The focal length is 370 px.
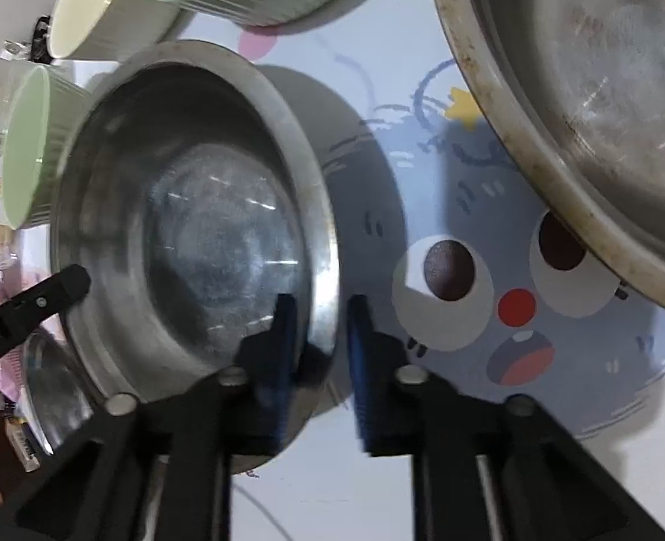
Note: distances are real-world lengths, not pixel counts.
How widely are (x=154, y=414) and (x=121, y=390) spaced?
12.5 cm

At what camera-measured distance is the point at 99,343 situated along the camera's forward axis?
175 millimetres

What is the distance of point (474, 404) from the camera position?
7.5 centimetres

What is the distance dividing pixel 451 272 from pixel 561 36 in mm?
103

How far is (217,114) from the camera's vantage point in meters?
0.14

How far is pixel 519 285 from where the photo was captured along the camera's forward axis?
12.0cm

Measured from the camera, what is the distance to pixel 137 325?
0.18 metres

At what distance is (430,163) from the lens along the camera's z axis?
0.13 metres

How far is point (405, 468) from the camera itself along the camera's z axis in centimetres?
14.7

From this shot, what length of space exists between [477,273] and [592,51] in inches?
3.89

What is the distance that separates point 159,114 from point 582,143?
18.2cm

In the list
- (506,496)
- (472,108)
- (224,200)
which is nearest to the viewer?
(506,496)

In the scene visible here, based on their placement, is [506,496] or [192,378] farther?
[192,378]

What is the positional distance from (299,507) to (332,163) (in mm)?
183

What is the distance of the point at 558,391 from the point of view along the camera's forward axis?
4.61 inches

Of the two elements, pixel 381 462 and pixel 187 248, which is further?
pixel 187 248

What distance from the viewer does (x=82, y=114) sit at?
14.0 centimetres

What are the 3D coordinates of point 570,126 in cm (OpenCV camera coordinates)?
(8.7, -4.8, 10.3)

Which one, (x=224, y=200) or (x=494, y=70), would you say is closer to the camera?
(x=494, y=70)

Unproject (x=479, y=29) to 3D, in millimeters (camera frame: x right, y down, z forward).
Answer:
(37, -56, 69)

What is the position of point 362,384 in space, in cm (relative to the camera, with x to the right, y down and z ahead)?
(0.7, 2.8, 8.6)

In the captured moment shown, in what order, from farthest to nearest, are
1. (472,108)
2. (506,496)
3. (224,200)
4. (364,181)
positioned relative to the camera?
(224,200) → (364,181) → (472,108) → (506,496)

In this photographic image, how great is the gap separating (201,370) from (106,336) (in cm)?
6.1
